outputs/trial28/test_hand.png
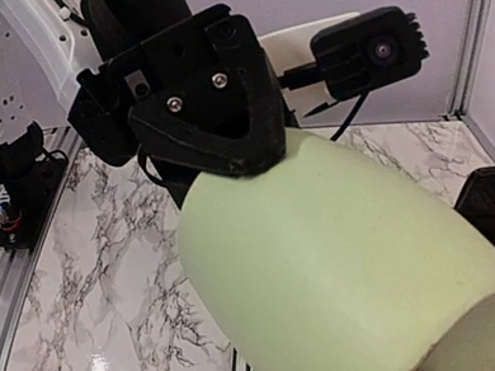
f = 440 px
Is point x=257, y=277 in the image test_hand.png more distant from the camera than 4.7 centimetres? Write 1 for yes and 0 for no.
1

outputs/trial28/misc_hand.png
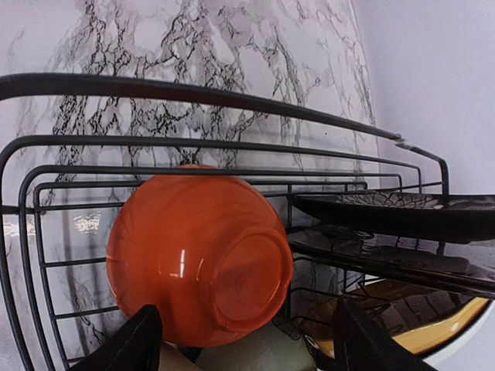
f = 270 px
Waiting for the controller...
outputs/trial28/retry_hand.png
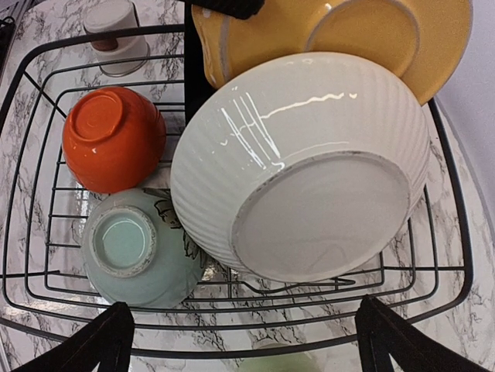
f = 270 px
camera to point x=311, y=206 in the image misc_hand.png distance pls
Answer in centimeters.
22.1 centimetres

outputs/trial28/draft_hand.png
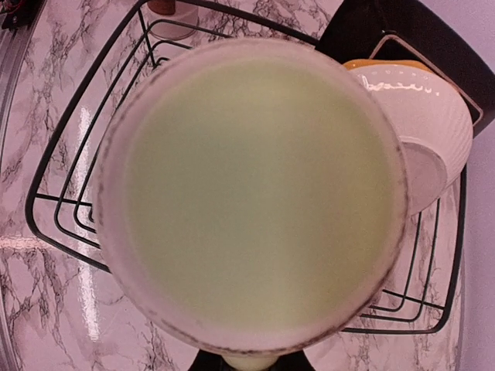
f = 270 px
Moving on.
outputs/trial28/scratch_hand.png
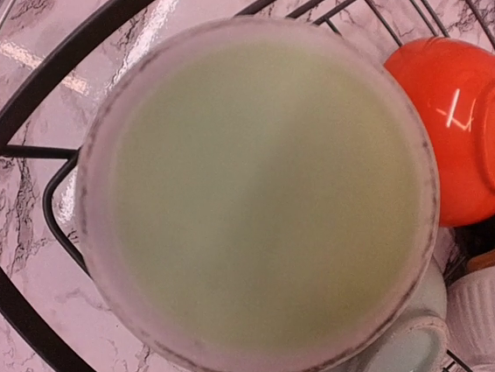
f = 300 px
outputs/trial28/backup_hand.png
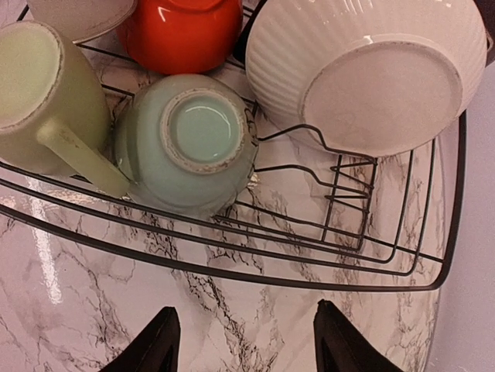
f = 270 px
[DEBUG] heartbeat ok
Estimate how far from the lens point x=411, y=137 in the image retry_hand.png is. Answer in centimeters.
12.7 centimetres

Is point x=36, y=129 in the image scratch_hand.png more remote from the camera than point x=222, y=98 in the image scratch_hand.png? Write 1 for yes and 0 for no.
1

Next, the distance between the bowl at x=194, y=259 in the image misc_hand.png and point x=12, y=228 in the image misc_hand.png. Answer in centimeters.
11.3 centimetres

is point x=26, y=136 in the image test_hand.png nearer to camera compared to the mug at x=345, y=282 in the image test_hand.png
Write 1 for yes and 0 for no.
0

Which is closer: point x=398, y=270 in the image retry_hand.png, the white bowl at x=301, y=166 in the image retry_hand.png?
the white bowl at x=301, y=166 in the image retry_hand.png

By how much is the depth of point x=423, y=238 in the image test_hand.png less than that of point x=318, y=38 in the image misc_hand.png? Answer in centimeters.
20.2 centimetres

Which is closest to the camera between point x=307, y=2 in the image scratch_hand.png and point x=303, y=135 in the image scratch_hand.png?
point x=303, y=135 in the image scratch_hand.png

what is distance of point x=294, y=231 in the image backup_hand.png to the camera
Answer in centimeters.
26.4 centimetres

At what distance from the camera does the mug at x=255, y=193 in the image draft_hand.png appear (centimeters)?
6.2 centimetres

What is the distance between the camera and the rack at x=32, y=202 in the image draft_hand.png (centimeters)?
15.8 centimetres

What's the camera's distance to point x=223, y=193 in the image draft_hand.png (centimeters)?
6.2 centimetres

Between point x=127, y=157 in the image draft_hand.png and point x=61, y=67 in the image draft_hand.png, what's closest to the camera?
point x=127, y=157 in the image draft_hand.png

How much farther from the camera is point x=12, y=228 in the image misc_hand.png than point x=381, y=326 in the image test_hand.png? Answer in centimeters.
3.0 centimetres

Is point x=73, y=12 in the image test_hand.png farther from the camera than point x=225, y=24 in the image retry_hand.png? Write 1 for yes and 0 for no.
1

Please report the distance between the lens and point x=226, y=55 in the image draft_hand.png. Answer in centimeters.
6.3 centimetres

